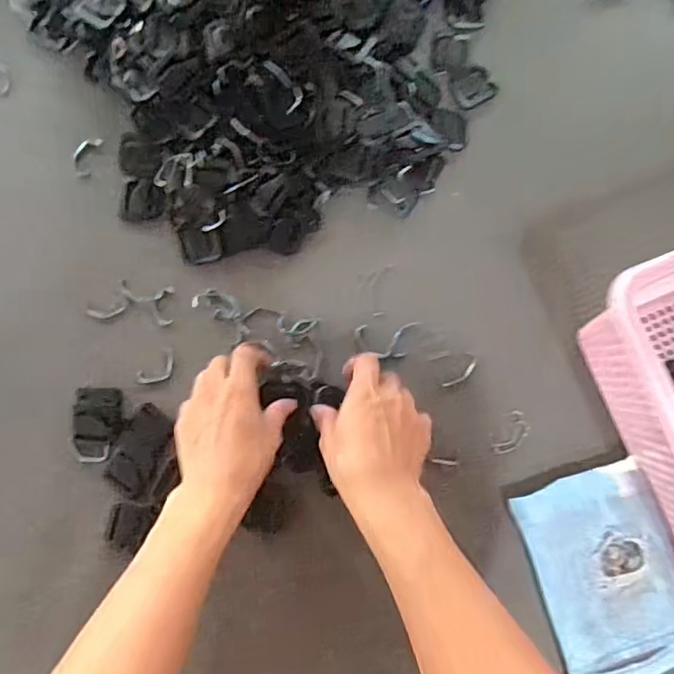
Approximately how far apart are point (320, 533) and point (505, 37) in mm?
497

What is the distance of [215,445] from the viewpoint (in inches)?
14.10

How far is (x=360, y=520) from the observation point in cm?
33.2

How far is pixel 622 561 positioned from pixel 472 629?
0.730 ft

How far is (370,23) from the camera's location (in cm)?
47.4

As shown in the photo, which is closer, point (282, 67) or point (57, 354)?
point (282, 67)

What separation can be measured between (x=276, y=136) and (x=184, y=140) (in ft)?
0.26

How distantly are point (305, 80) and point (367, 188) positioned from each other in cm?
10.4

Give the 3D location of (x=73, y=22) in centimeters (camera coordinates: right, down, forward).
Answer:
(-23.0, -27.4, 47.1)

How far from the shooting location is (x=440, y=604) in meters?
0.28

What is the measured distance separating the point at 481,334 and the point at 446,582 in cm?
23.7

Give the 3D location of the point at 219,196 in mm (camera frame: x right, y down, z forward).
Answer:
(-100, -120, 462)

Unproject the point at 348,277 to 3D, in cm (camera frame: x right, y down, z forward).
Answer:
(1.0, -5.2, 47.1)

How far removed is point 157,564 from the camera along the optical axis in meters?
0.30

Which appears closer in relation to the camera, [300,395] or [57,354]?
[300,395]

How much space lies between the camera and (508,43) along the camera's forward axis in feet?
1.70

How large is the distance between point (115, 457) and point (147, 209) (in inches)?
8.26

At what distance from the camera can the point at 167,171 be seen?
465 millimetres

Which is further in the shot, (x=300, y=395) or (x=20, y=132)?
(x=20, y=132)

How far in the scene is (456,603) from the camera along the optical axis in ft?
0.92

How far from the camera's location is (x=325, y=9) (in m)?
0.46
